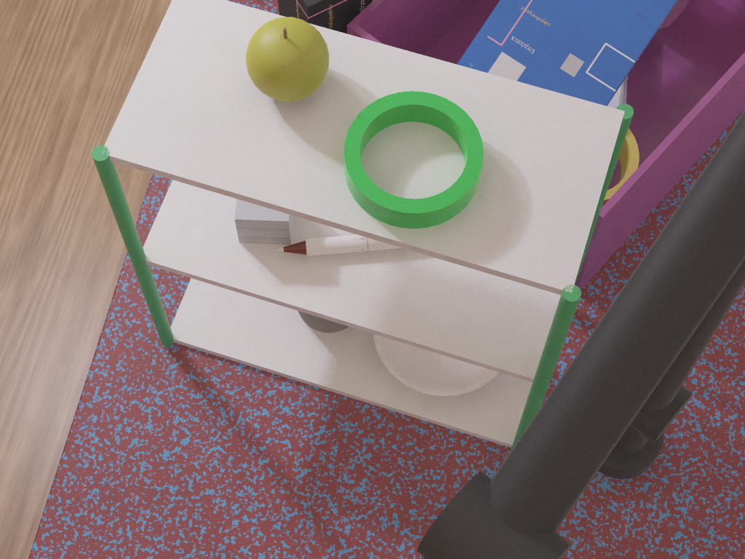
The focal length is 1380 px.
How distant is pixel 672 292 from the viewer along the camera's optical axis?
67.1cm

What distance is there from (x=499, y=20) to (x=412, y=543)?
50.1 centimetres

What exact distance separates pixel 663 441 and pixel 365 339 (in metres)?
0.294

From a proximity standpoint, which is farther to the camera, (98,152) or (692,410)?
(692,410)

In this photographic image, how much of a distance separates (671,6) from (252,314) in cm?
49.8

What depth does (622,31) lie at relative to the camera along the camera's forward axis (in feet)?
4.312

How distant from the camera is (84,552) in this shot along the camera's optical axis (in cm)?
124.8

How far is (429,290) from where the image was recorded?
45.25 inches

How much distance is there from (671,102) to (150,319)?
583mm

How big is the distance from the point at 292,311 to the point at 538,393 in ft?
1.005

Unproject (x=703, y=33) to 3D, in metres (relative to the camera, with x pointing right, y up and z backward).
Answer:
(0.355, 0.264, -1.476)

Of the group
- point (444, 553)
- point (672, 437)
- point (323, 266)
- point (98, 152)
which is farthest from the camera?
point (672, 437)

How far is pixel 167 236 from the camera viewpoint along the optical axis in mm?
1168

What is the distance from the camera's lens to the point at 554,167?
993 millimetres

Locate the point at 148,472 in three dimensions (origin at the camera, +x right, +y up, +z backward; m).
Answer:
(-0.208, -0.179, -1.279)

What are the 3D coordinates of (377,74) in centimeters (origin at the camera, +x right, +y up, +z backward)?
(0.4, 15.2, -102.4)

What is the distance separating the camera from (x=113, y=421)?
51.13 inches

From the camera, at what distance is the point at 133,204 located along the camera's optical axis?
82.89 inches

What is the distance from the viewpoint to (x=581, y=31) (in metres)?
1.317

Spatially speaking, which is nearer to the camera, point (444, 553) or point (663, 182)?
point (444, 553)

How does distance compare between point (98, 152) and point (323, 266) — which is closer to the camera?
point (98, 152)

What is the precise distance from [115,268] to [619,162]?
917mm

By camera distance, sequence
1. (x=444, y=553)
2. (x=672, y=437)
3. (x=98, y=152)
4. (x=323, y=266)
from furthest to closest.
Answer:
(x=672, y=437), (x=323, y=266), (x=98, y=152), (x=444, y=553)
